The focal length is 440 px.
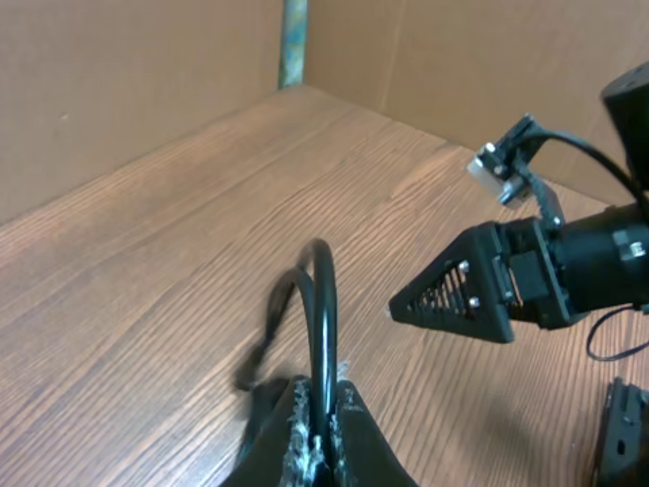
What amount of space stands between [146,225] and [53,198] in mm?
149

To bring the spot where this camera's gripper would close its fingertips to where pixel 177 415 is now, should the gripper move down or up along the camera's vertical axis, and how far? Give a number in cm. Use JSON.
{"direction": "down", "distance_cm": 13.3}

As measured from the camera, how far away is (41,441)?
394 millimetres

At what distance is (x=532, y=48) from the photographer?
71.3 cm

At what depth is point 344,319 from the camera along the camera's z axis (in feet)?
1.730

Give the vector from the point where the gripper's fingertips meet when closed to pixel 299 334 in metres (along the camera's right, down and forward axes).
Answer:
(-0.029, 0.071, 0.411)

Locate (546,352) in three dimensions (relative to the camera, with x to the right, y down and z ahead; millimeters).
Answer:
(267, 131, 521)

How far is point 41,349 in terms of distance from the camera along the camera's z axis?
461mm

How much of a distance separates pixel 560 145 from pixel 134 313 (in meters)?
0.731

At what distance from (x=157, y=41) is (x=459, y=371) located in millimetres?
629

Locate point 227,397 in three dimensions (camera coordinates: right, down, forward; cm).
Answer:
(-9.7, 15.5, 44.3)

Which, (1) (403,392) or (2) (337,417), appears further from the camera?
(1) (403,392)

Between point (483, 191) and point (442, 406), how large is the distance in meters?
0.427

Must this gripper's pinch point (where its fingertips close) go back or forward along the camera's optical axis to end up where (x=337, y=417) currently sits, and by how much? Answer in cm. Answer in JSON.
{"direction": "back", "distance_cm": 2.1}

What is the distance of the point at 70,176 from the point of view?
64.2 centimetres

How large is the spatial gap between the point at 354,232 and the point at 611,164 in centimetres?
41.3

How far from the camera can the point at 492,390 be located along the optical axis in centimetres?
47.7

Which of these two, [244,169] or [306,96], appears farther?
[306,96]

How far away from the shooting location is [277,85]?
958 millimetres

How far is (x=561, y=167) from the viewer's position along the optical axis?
2.569 ft

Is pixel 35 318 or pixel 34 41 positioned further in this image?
pixel 34 41

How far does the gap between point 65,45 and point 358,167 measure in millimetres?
463

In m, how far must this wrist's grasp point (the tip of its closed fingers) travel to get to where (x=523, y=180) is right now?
0.240

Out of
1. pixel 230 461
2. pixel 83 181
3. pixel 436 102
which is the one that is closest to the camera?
pixel 230 461

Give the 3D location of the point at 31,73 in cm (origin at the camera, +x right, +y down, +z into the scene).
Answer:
(-35.9, -20.8, 53.9)

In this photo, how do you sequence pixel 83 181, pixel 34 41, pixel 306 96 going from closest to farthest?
pixel 34 41
pixel 83 181
pixel 306 96

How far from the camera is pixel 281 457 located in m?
0.062
